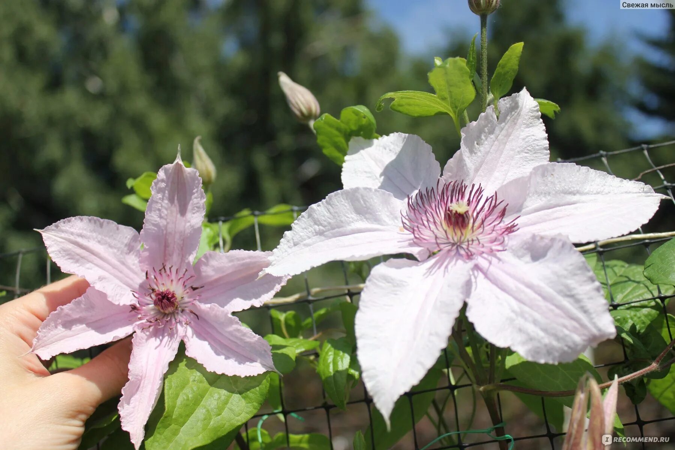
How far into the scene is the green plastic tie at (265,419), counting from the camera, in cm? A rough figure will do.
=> 38 cm
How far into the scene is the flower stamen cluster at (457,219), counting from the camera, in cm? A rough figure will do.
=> 30 cm
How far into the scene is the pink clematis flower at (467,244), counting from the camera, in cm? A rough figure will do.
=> 29 cm
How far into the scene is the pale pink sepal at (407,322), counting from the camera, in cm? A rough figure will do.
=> 26 cm
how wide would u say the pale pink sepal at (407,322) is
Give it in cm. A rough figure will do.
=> 3 cm
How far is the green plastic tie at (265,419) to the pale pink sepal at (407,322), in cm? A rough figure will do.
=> 15 cm
